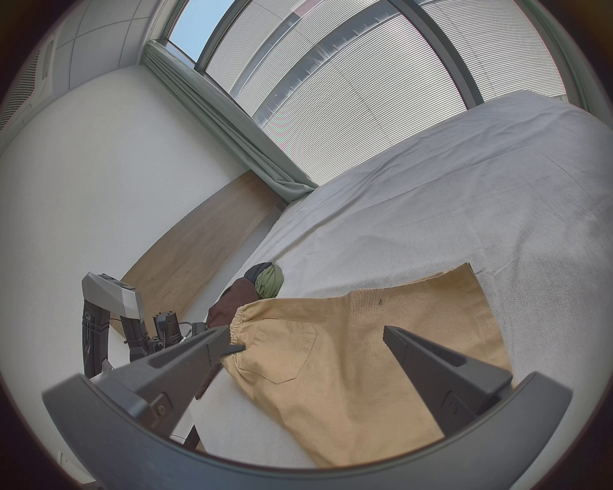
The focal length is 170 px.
straight-line distance the point at (210, 124) to the point at (201, 127) (cm) ... 16.9
true distance the point at (236, 214) to the point at (269, 179) (cm) ... 38.3
estimated 3D distance, the point at (296, 141) to the point at (383, 307) (cm) ... 127.0
the point at (269, 179) distance from viewpoint (cm) ... 125.1
the point at (413, 118) range from camera (cm) ... 76.0
camera depth of the point at (296, 141) (cm) ... 111.9
shallower of the point at (383, 307) and the point at (210, 124) ... point at (383, 307)
